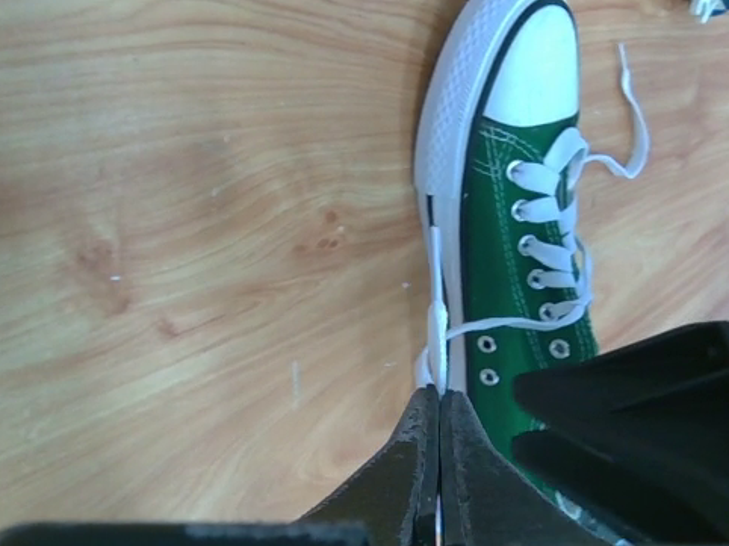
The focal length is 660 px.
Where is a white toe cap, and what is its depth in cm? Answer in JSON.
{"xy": [534, 97], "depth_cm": 27.1}
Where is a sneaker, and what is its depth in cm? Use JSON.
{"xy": [502, 150], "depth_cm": 27.1}
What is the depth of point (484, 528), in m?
0.076
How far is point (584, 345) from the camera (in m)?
0.307
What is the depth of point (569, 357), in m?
0.305
